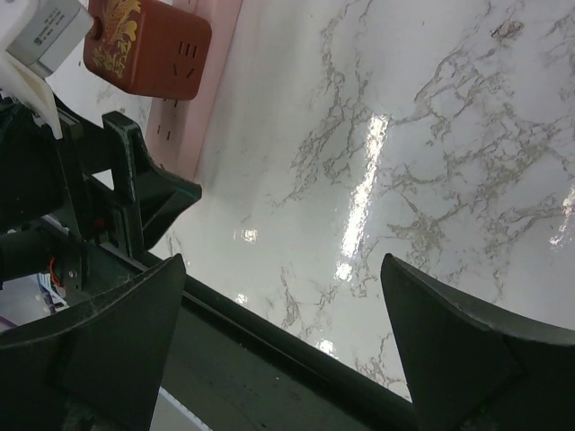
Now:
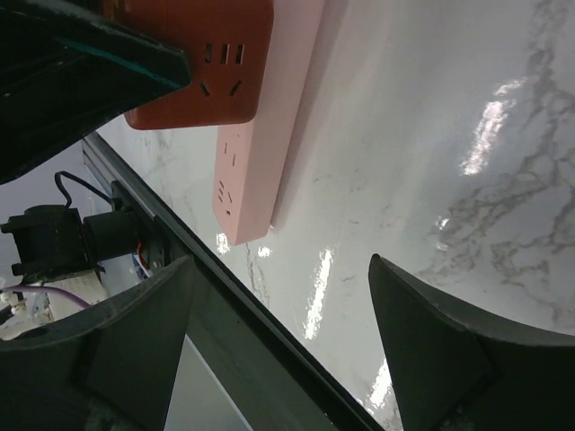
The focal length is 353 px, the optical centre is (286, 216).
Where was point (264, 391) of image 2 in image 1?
[188, 353]
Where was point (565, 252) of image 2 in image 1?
[354, 155]
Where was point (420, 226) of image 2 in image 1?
[285, 164]
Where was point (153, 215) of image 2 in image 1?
[67, 231]
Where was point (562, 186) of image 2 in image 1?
[347, 120]
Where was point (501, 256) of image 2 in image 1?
[328, 168]
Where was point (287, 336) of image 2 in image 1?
[205, 290]
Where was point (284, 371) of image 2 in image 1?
[204, 323]
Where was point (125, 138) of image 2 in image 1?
hidden
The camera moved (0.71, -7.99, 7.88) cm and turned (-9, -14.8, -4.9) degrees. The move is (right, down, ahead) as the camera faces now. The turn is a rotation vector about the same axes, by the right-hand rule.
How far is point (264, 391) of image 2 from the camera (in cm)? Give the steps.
In image 1: (188, 353)
Lens distortion: small
Without the rotation = (188, 353) rotated by (9, 14.8, 4.9) degrees = (276, 284)
Disparity in y = 284 − 391 = -107 px
Pixels from centre = 284 − 216 = 68 px
Depth = (focal length × move down − pixels from centre × move ahead) / disparity = (353 × (-7.99) − 68 × 7.88) / (-107) = (-2820.47 − 535.84) / (-107) = -3356.31 / (-107) = 31.4 cm
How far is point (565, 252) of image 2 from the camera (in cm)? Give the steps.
In image 1: (354, 155)
Lens distortion: small
Without the rotation = (354, 155) rotated by (9, 14.8, 4.9) degrees = (470, 98)
Disparity in y = 98 − 252 = -154 px
Pixels from centre = 98 − 216 = -118 px
Depth = (focal length × move down − pixels from centre × move ahead) / disparity = (353 × (-7.99) − (-118) × 7.88) / (-154) = (-2820.47 − (-929.84)) / (-154) = -1890.63 / (-154) = 12.3 cm
